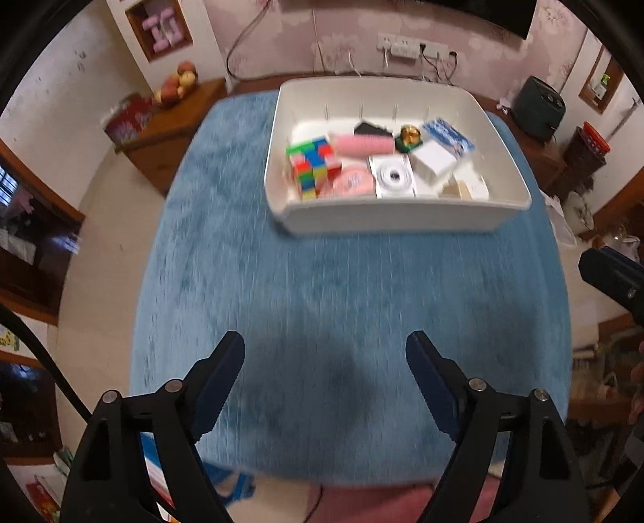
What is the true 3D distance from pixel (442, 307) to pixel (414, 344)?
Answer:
approx. 18.5 cm
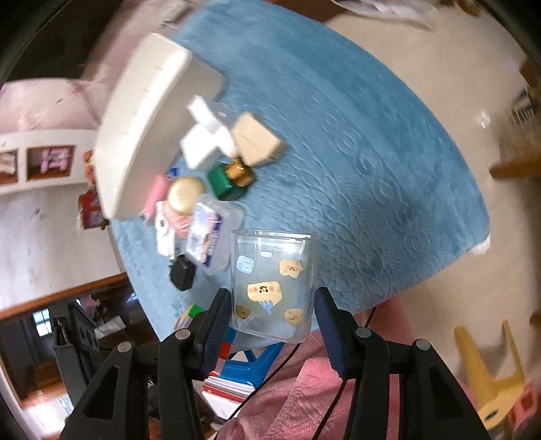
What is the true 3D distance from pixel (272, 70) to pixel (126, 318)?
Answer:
approx. 326.3 cm
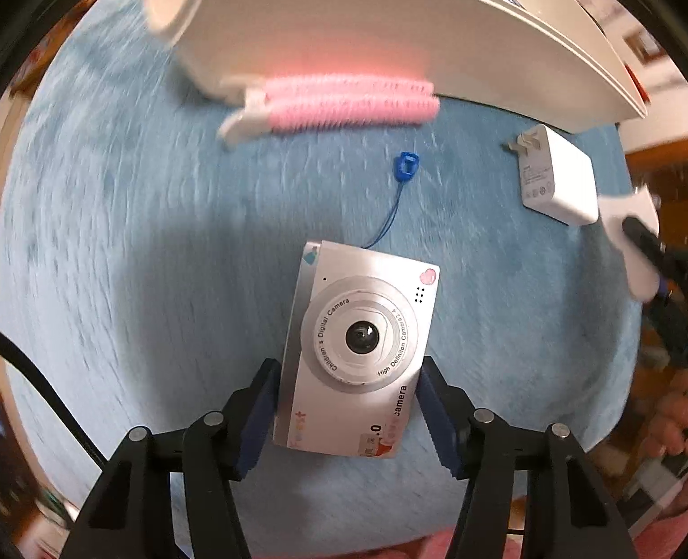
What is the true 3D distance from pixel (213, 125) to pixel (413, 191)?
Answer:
approx. 11.0 cm
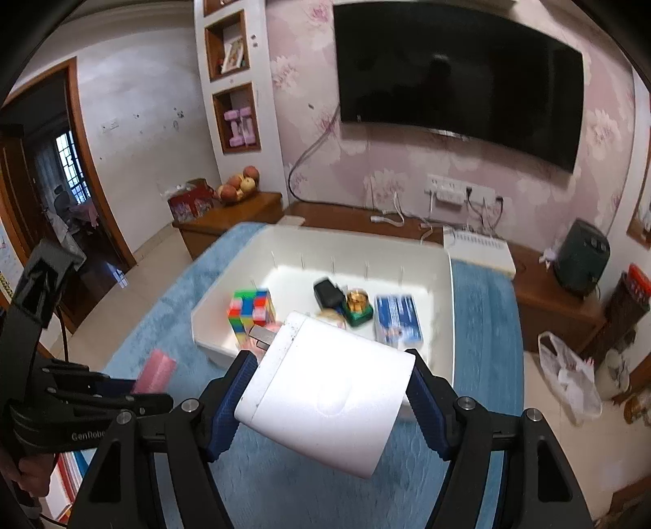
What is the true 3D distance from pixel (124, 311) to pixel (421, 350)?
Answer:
approx. 187.0 cm
